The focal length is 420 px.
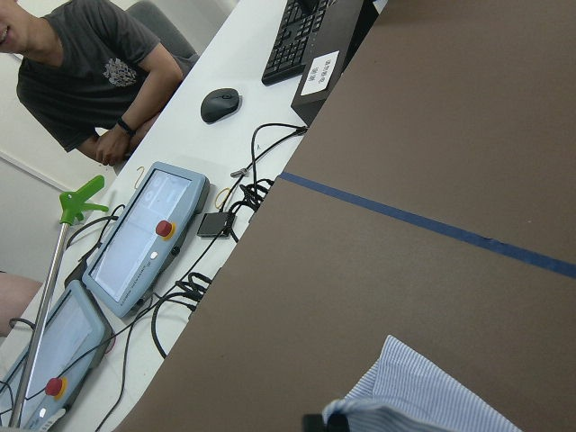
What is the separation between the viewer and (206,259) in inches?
27.76

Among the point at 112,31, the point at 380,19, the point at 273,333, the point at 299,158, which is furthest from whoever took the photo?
the point at 112,31

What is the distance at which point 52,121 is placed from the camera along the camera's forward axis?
1389 mm

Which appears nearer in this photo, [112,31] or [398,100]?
[398,100]

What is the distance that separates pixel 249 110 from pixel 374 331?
2.033 feet

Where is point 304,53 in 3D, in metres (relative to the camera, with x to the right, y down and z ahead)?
(0.030, -0.311, 0.802)

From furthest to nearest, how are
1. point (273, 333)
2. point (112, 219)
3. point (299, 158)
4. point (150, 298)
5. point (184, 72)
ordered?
point (184, 72)
point (112, 219)
point (150, 298)
point (299, 158)
point (273, 333)

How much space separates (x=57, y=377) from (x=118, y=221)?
12.61 inches

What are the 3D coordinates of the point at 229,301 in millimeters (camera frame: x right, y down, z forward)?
(-68, 100, 481)

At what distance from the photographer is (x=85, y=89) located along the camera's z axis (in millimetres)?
1309

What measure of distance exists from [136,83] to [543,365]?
4.422ft

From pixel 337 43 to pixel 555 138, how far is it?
0.404m

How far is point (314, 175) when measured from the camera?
0.500m

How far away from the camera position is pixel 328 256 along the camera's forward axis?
1.407ft

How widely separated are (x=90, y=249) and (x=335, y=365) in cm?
78.9

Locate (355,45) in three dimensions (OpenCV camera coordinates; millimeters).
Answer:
(102, -262, 645)

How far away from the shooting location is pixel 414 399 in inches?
12.06

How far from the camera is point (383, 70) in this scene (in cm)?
51.9

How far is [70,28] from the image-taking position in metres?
1.204

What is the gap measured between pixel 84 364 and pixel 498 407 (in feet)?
2.223

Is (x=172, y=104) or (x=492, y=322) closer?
(x=492, y=322)

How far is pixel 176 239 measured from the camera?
0.744 m

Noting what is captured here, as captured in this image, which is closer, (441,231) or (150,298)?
(441,231)
